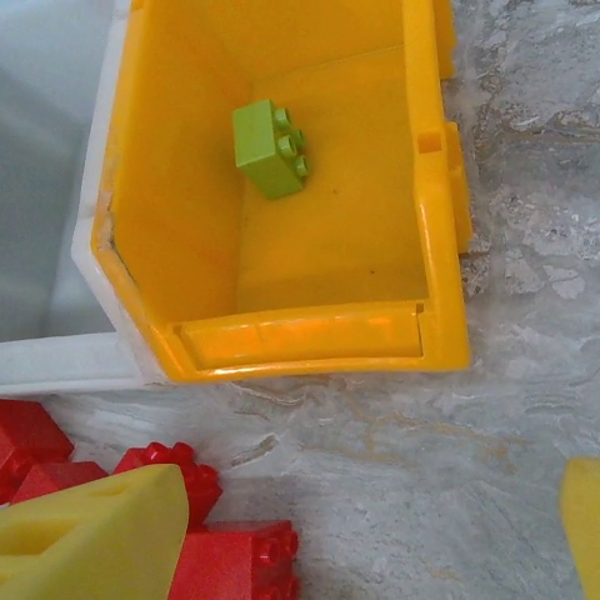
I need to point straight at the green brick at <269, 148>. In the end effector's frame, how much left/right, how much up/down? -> 4.3 cm left, 4.2 cm up
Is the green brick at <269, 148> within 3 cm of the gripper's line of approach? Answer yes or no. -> no
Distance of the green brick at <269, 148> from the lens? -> 21.0 cm
